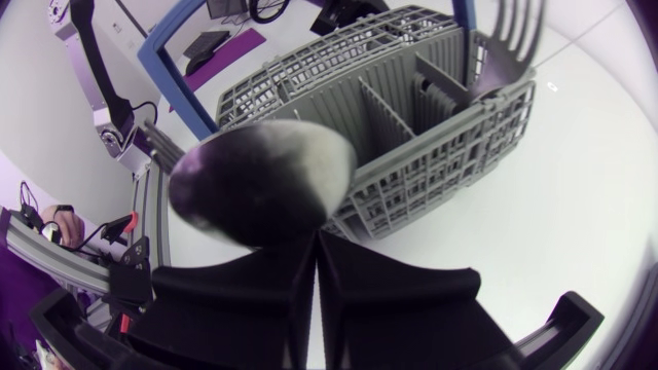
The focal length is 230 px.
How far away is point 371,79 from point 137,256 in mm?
356

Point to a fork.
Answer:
(511, 30)

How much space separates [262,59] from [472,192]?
0.503m

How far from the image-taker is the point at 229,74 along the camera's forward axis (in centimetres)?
51.8

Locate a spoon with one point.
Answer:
(261, 184)

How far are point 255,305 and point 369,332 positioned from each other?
0.83 inches

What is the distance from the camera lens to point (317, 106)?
0.163 metres

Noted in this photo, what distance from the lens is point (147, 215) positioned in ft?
0.951

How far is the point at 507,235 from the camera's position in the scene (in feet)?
0.501

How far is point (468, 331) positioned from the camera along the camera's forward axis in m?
0.030

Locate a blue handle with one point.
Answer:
(154, 54)

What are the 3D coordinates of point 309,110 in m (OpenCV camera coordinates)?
(-0.007, -0.045, 0.164)

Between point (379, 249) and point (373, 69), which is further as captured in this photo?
point (379, 249)

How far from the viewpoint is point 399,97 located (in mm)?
176

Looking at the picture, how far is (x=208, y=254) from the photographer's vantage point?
10.15 inches

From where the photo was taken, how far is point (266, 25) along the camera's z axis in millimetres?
656

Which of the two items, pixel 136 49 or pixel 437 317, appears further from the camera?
pixel 136 49

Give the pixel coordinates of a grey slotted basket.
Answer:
(432, 176)

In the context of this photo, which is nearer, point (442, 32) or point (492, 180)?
point (442, 32)

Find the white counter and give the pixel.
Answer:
(581, 195)

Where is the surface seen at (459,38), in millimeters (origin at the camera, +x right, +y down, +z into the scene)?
(119, -115, 149)

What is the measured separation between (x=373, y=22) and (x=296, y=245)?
206mm
